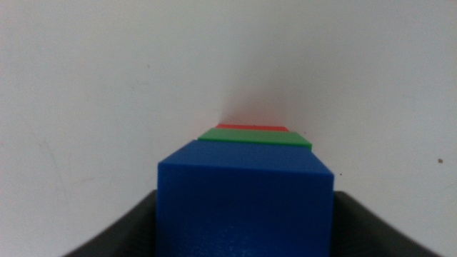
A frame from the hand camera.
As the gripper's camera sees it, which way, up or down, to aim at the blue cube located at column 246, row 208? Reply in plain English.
It's up.
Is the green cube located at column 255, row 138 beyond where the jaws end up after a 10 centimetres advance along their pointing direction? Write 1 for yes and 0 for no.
0
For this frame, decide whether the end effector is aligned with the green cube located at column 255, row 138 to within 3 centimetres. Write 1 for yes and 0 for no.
1
